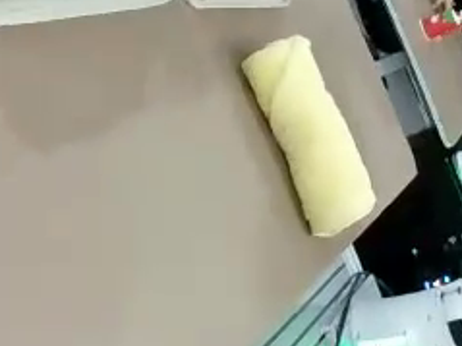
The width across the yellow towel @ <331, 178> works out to 0.075 m.
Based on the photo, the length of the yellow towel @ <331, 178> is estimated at 0.209 m.
